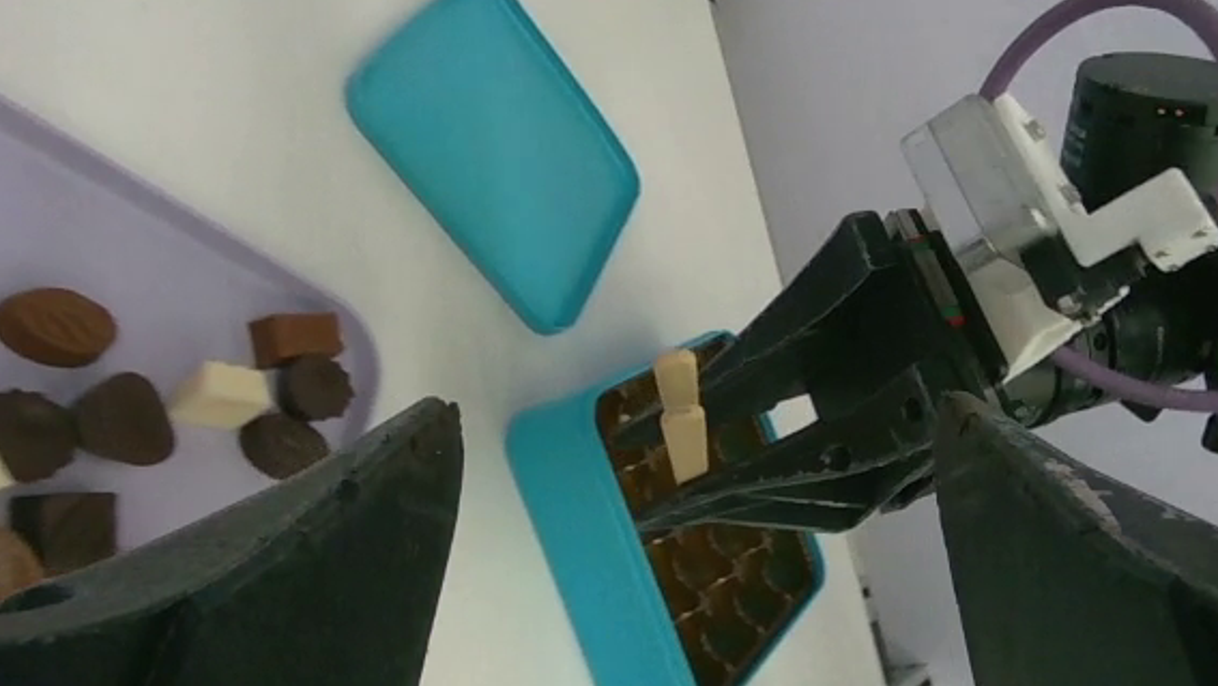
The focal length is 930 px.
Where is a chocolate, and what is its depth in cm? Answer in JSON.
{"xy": [61, 426], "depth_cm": 29.6}
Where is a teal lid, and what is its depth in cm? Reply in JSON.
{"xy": [493, 145], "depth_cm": 55.5}
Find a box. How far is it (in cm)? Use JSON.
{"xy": [578, 555], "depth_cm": 47.7}
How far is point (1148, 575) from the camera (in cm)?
7.8
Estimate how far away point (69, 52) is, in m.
0.357
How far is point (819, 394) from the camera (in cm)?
32.3
